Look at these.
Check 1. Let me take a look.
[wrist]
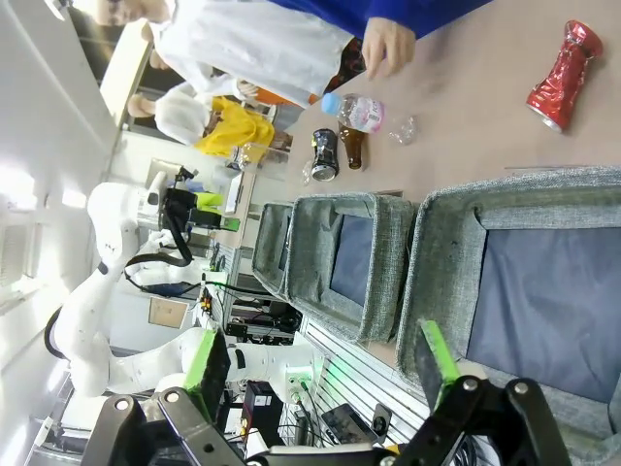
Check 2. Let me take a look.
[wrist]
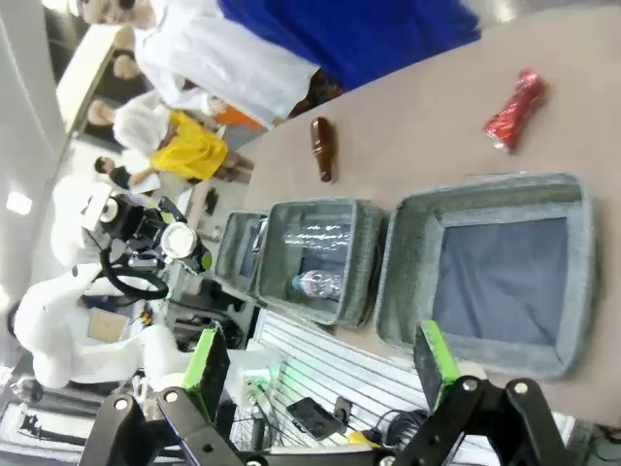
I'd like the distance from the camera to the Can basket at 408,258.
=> Depth: 530 mm.
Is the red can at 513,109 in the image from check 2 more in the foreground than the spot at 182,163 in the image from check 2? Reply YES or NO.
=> YES
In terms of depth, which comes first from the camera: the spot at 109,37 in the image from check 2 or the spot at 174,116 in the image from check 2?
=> That would be the spot at 174,116 in the image from check 2.
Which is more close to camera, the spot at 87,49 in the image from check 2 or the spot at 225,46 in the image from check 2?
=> The spot at 225,46 in the image from check 2, it seems.
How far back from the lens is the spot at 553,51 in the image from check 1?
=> 320 mm.
